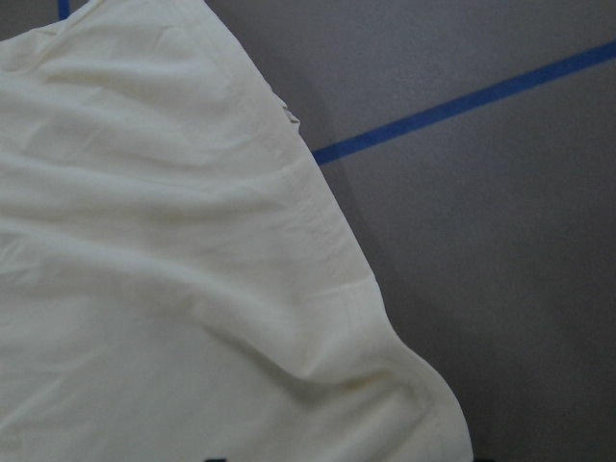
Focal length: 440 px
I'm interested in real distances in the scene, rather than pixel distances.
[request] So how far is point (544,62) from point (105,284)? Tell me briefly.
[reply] Roughly 27.2 centimeters in a straight line.
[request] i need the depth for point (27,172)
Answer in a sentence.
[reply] It's about 28.6 centimeters away.
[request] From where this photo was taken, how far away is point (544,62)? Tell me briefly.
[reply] 24.5 centimeters.
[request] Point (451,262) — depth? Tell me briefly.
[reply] Close to 22.1 centimeters.
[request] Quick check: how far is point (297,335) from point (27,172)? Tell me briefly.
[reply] About 20.8 centimeters.
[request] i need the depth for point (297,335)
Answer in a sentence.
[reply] I'd say 22.1 centimeters.
